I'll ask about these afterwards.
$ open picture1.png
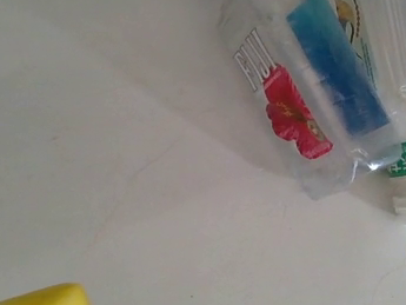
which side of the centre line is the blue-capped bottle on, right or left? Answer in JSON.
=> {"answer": "right"}
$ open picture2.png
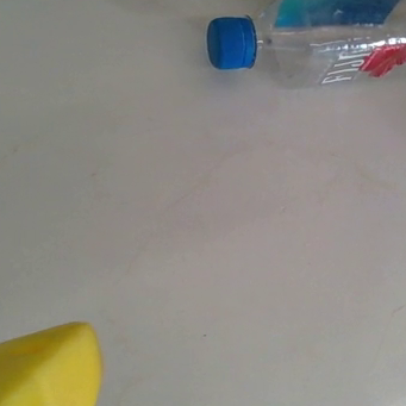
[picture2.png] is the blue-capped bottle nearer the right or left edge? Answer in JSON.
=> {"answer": "right"}
